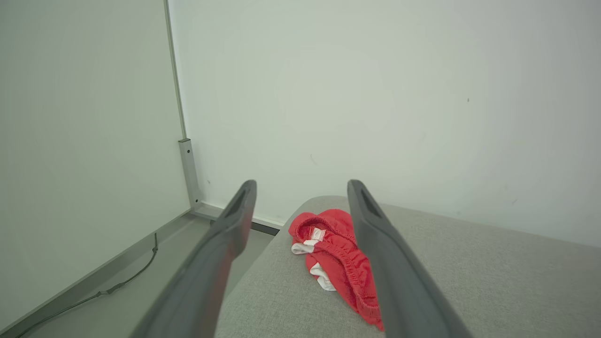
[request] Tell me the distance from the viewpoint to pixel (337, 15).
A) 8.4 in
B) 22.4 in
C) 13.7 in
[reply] B
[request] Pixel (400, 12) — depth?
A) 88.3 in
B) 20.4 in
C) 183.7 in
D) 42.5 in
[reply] B
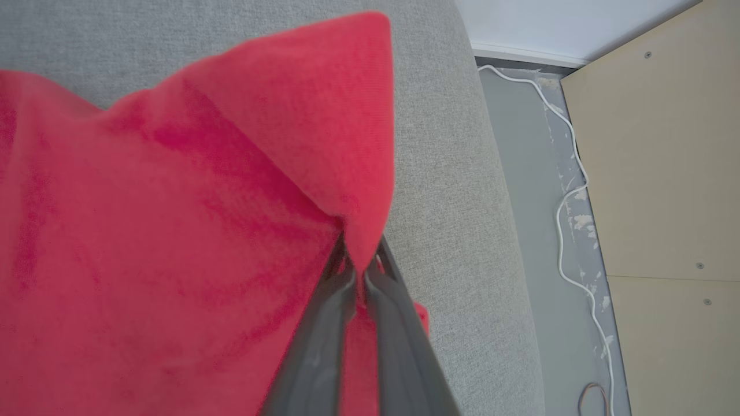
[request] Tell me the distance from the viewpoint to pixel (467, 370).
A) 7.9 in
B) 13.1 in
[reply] A
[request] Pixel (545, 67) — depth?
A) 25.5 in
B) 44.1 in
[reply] A
